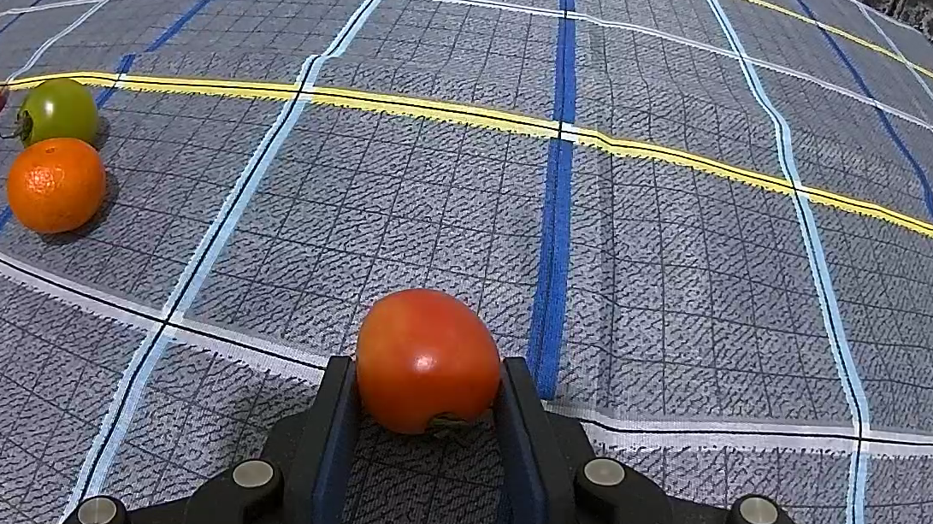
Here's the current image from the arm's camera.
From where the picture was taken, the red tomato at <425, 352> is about 104 mm away.
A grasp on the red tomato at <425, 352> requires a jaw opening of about 30 mm.
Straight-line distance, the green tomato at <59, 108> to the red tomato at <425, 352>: 171 mm.
